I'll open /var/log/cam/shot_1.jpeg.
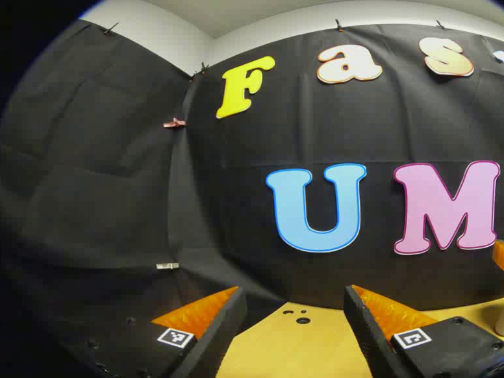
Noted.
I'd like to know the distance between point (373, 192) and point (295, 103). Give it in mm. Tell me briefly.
Point (373, 192) and point (295, 103) are 425 millimetres apart.
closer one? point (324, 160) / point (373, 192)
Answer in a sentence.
Measured from the camera, the closer of point (324, 160) and point (373, 192) is point (373, 192).
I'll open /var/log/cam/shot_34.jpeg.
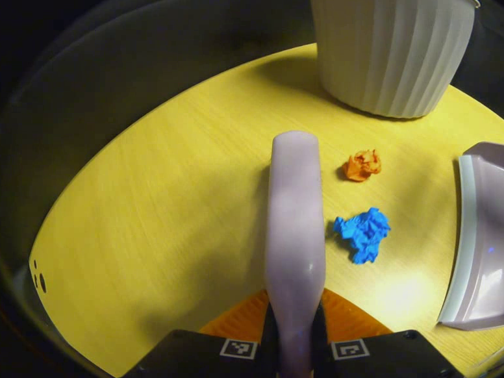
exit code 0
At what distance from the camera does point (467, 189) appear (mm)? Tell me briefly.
Point (467, 189) appears at a camera distance of 130 millimetres.
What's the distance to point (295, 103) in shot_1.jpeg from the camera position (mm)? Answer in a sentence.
From where the picture was taken, point (295, 103) in shot_1.jpeg is about 653 millimetres away.
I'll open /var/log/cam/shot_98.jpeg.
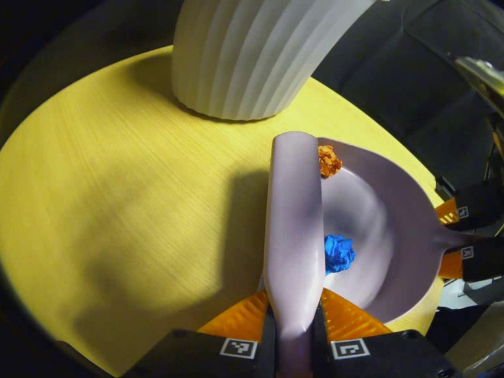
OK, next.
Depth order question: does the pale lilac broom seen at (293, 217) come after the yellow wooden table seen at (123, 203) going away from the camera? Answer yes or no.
No.
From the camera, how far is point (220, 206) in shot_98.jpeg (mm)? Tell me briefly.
The depth of point (220, 206) in shot_98.jpeg is 218 millimetres.
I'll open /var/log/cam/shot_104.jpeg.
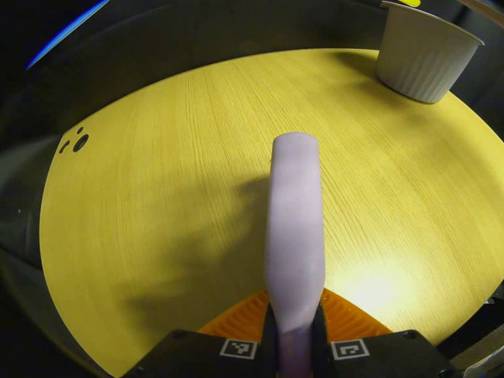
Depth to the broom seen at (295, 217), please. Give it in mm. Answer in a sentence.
The broom seen at (295, 217) lies at roughly 115 millimetres from the camera.
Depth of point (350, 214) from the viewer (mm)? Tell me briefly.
The distance between the lens and point (350, 214) is 188 millimetres.
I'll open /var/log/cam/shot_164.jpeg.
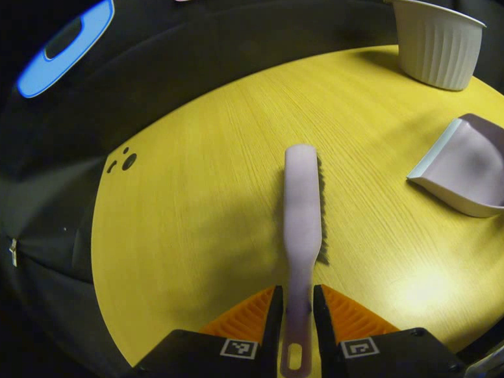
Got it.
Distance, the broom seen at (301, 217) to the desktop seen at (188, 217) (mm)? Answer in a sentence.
As the crow flies, the broom seen at (301, 217) to the desktop seen at (188, 217) is 163 millimetres.
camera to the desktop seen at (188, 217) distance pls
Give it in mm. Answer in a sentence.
From the lens, the desktop seen at (188, 217) is about 264 millimetres away.
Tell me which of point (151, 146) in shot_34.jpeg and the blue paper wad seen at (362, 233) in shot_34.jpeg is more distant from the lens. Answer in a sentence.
Looking at point (151, 146) in shot_34.jpeg and the blue paper wad seen at (362, 233) in shot_34.jpeg, the one further back is point (151, 146) in shot_34.jpeg.
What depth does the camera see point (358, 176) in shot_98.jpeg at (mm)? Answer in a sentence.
From where the picture was taken, point (358, 176) in shot_98.jpeg is about 234 millimetres away.
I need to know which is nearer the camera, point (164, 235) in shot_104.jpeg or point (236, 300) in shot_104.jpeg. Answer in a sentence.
In the depth comparison of point (164, 235) in shot_104.jpeg and point (236, 300) in shot_104.jpeg, the closer one is point (236, 300) in shot_104.jpeg.
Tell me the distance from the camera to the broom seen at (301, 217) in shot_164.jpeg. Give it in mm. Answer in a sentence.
The range from the camera to the broom seen at (301, 217) in shot_164.jpeg is 160 millimetres.
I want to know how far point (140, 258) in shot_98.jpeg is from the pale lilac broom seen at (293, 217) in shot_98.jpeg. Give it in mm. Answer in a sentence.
Point (140, 258) in shot_98.jpeg and the pale lilac broom seen at (293, 217) in shot_98.jpeg sit about 161 millimetres from each other.
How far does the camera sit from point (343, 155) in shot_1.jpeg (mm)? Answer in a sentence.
The photo places point (343, 155) in shot_1.jpeg at a depth of 563 millimetres.
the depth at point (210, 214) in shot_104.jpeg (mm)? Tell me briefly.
The depth of point (210, 214) in shot_104.jpeg is 203 millimetres.
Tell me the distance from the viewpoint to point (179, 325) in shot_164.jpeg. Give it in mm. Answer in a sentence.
The range from the camera to point (179, 325) in shot_164.jpeg is 188 millimetres.
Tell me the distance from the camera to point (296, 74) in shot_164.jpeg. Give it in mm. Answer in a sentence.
The distance between the lens and point (296, 74) in shot_164.jpeg is 374 millimetres.
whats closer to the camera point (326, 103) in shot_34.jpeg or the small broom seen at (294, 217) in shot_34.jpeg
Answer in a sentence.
Measured from the camera, the closer of point (326, 103) in shot_34.jpeg and the small broom seen at (294, 217) in shot_34.jpeg is the small broom seen at (294, 217) in shot_34.jpeg.
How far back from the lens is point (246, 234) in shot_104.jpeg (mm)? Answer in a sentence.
Point (246, 234) in shot_104.jpeg lies at roughly 192 millimetres from the camera.
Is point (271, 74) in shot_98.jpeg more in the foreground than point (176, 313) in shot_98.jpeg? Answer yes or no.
No.
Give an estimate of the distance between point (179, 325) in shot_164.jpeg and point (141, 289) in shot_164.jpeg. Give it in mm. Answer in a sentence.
The actual distance between point (179, 325) in shot_164.jpeg and point (141, 289) in shot_164.jpeg is close to 83 millimetres.
